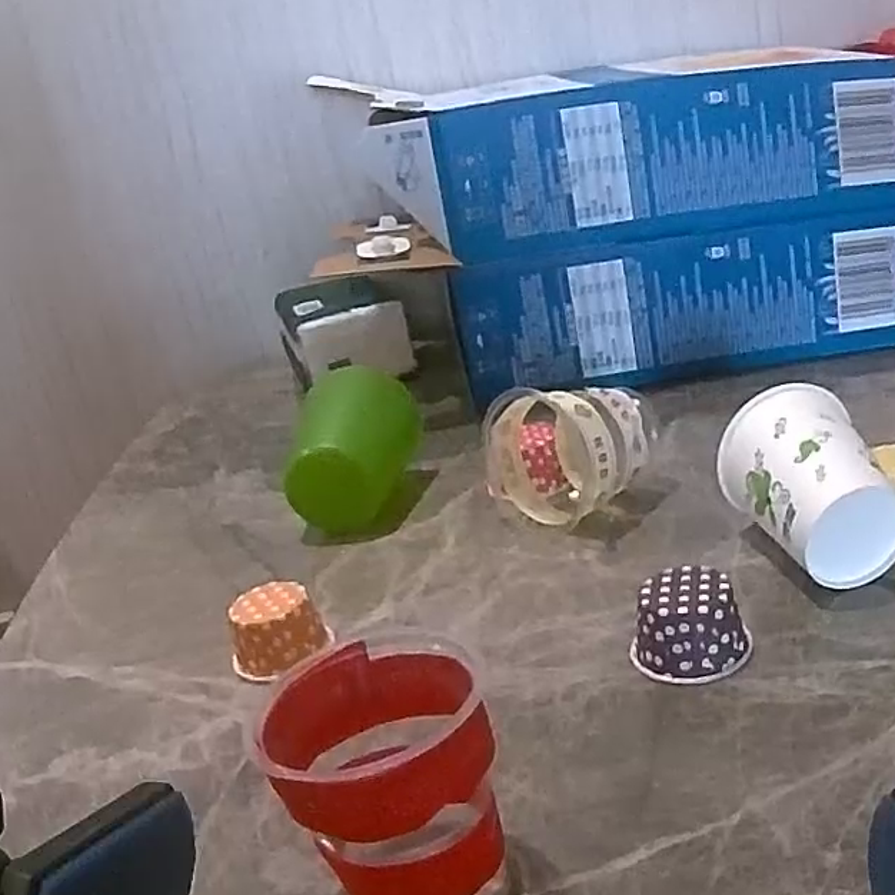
How far should the jaws open to grab the green plastic cup at x=359, y=418? [centimetres]
=> 6.3 centimeters
How wide does the white paper cup at x=797, y=469 measure? [centimetres]
=> 5.6 centimeters
In terms of distance to the camera, which is greater: the white paper cup at x=797, y=469 or the green plastic cup at x=359, y=418?
=> The green plastic cup
Let me know the length of the white paper cup at x=797, y=469. [centimetres]
=> 9.7 centimeters
What's the as-the-crow-flies distance from the orange dotted cup at x=272, y=624 to the green plastic cup at x=359, y=418? [centimetres]
=> 16.1 centimeters
